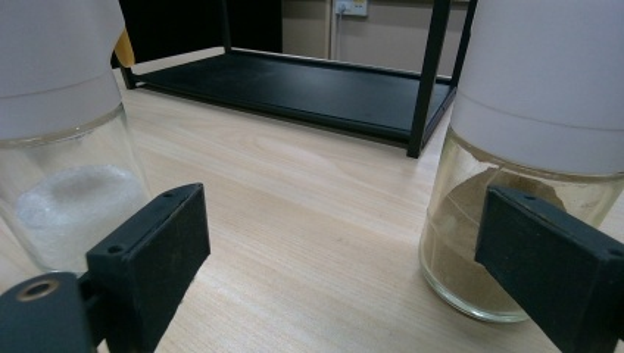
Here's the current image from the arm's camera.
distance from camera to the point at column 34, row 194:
126 millimeters.
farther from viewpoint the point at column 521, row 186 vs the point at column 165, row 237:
The point at column 521, row 186.
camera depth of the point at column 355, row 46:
1732 millimeters.
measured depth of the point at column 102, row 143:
133 millimeters.
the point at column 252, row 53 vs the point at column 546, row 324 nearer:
The point at column 546, row 324.
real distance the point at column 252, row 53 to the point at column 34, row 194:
486 millimeters.
